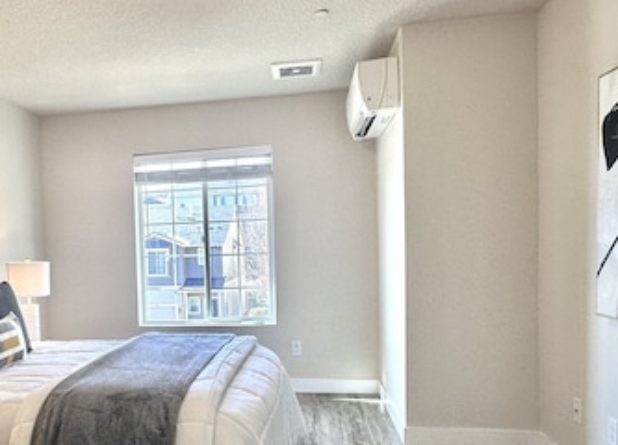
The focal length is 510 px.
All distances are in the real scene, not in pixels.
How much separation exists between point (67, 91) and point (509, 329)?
140 inches

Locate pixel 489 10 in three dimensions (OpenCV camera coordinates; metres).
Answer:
(0.97, -1.19, 3.32)

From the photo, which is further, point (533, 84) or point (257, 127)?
point (257, 127)

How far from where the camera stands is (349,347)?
14.7ft

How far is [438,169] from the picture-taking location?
11.1ft

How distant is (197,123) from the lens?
14.9 ft

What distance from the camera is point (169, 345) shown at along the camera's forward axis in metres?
2.75

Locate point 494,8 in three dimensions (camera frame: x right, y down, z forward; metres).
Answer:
(0.99, -1.19, 3.30)

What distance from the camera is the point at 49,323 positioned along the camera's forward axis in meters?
4.36

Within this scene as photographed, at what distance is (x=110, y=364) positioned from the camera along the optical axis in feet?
7.55

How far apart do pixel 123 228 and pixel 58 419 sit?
293 cm

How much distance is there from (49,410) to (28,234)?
9.34 ft

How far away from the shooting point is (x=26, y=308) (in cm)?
340

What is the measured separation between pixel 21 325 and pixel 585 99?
10.8 ft

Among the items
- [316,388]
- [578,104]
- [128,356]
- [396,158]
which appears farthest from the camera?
[316,388]

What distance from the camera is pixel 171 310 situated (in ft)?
14.8

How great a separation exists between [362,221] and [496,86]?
4.99 ft

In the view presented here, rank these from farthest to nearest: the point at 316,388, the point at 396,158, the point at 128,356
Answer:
the point at 316,388 → the point at 396,158 → the point at 128,356

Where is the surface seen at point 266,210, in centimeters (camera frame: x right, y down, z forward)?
(-40, -10, 453)

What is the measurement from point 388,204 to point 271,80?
1319 mm

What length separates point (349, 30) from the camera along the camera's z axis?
337 cm

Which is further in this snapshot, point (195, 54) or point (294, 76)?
point (294, 76)

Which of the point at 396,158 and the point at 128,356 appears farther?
the point at 396,158
